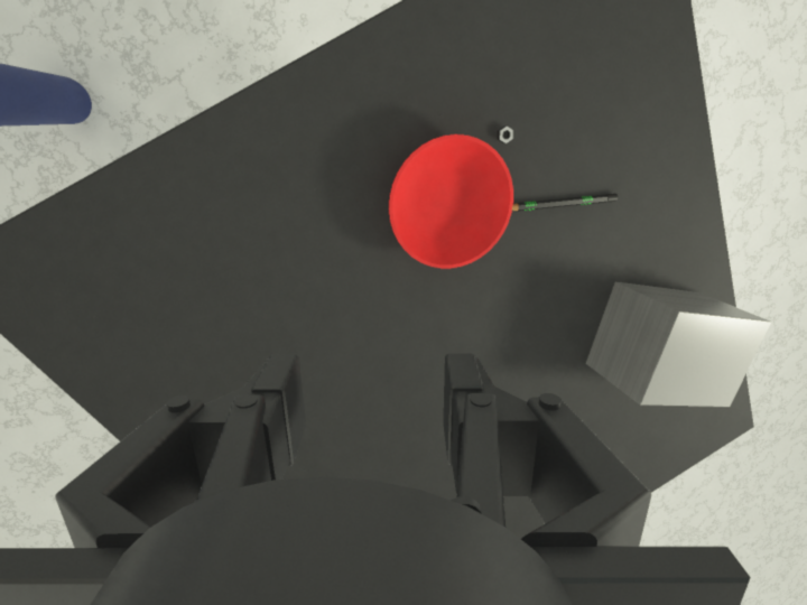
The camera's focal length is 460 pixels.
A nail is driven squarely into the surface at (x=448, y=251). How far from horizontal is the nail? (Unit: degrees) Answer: 40°
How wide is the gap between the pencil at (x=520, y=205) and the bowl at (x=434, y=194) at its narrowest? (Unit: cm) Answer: 1.7 centimeters
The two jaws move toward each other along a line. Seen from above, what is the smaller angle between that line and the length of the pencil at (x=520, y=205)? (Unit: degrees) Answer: 2°
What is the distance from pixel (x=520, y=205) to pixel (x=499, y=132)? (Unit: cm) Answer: 7.3 centimeters
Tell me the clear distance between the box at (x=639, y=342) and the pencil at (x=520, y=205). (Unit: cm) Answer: 9.5 centimeters
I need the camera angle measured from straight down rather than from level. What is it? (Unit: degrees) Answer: 27°
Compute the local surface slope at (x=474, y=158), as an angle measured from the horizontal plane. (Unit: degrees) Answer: 47°
